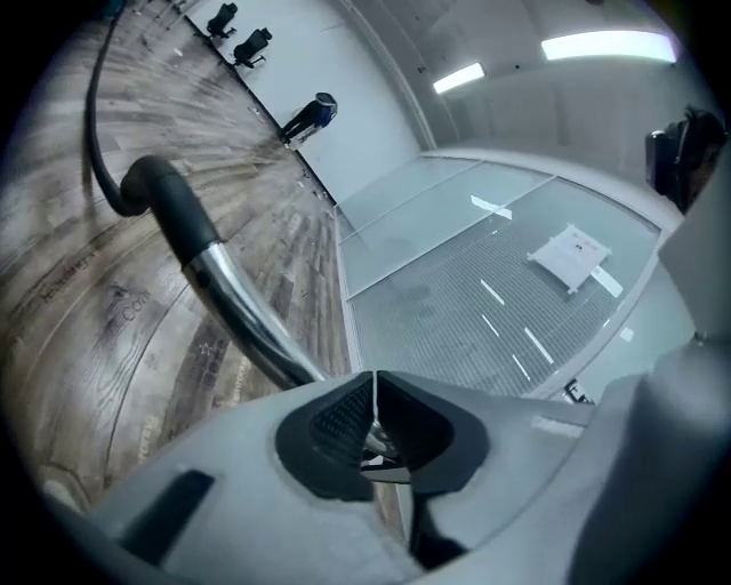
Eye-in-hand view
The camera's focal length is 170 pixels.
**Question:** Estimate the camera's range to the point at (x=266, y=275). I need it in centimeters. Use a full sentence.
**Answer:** Relative to the camera, the point at (x=266, y=275) sits at a depth of 73.6 cm.

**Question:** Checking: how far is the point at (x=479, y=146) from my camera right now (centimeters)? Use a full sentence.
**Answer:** In this image, the depth of the point at (x=479, y=146) is roughly 219.0 cm.

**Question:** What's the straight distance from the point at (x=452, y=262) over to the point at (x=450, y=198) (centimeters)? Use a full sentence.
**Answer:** The actual distance between the point at (x=452, y=262) and the point at (x=450, y=198) is close to 97.8 cm.

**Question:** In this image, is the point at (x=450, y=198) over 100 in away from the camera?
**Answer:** no

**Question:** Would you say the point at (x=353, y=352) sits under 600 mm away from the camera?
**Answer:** no

